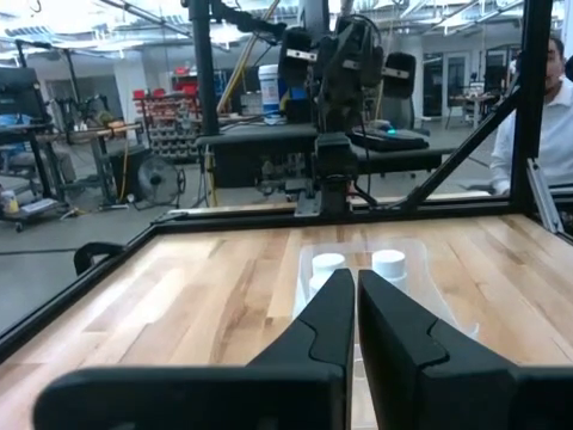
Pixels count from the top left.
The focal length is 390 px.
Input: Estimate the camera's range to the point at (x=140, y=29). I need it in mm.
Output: About 4133 mm.
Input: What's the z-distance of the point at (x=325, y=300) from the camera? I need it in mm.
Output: About 84 mm.
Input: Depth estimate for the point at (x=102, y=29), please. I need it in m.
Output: About 4.109 m.
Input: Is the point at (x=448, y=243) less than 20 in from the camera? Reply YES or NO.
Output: NO.
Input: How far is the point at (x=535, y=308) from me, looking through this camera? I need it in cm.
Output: About 42.7 cm.
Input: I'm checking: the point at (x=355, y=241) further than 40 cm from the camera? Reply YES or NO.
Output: YES.
